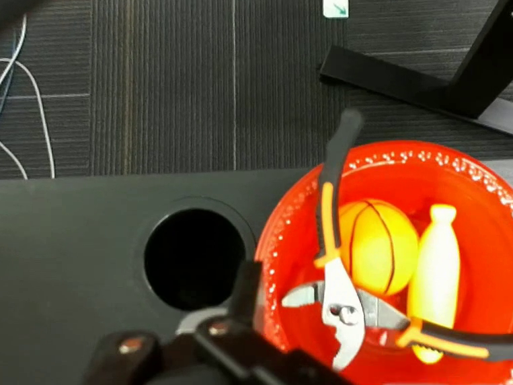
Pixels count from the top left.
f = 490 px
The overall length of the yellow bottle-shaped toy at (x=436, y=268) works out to three inches.
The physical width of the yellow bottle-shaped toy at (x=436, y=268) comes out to one inch.
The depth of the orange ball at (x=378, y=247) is eleven inches.
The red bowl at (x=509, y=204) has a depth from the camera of eleven inches.
